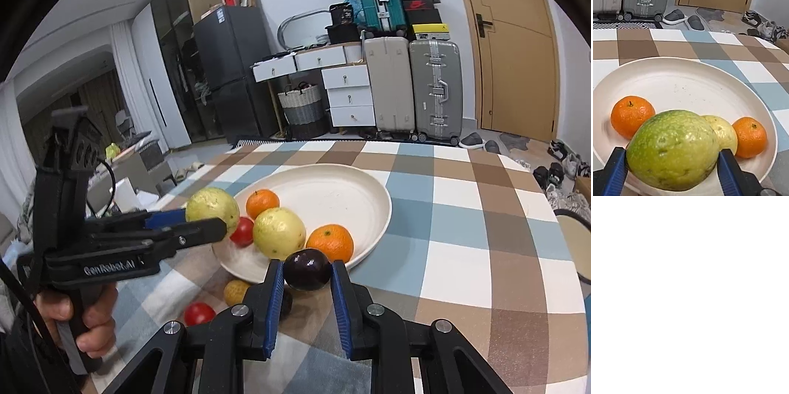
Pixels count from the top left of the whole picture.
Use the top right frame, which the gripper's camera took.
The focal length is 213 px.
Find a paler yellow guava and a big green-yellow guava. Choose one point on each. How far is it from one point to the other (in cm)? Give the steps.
Paler yellow guava: pixel (725, 135), depth ~ 16.3 cm
Big green-yellow guava: pixel (673, 150), depth ~ 9.9 cm
Difference in the image plane ~ 4.1 cm
Depth difference = 16.3 - 9.9 = 6.4 cm
Straight-line distance = sqrt(difference in the image plane**2 + depth difference**2) = sqrt(4.1**2 + 6.4**2) = 7.6 cm
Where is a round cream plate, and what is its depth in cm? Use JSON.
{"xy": [678, 88], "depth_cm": 27.4}
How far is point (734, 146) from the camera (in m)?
0.165
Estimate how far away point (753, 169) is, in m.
0.187
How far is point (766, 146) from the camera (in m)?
0.202
